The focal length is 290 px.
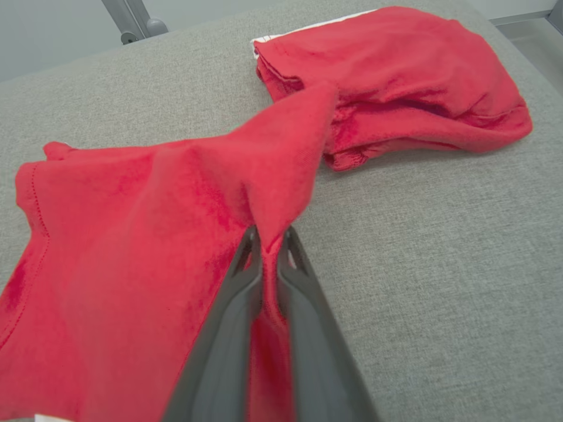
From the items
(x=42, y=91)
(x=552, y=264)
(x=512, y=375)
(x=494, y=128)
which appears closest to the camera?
(x=512, y=375)

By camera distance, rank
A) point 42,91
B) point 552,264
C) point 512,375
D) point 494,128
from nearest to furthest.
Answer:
point 512,375
point 552,264
point 494,128
point 42,91

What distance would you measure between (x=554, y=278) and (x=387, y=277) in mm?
90

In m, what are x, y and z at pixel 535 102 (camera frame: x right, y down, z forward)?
(0.190, -0.081, 0.224)

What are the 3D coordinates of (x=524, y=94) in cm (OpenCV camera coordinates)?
(18.6, -8.9, 22.9)

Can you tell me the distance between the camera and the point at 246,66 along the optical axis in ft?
0.875

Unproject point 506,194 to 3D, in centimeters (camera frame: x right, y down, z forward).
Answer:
(14.1, -1.0, 19.0)

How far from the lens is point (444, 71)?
0.595 feet

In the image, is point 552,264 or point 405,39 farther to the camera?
point 405,39

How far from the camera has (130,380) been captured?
129 millimetres

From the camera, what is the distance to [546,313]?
0.158 m

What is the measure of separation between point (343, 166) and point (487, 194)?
9.2cm

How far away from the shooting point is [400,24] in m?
0.219

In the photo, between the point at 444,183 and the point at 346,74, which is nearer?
the point at 346,74

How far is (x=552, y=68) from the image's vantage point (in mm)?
771

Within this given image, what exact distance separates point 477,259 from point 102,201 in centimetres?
22.7

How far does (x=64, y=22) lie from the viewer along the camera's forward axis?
1.788 ft

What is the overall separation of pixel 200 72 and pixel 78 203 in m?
0.168

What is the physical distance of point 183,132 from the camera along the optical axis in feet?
0.761

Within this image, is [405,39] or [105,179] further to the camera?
[405,39]

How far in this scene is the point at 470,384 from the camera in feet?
0.486

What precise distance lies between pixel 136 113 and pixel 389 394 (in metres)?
0.276

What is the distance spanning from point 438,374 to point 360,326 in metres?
0.043
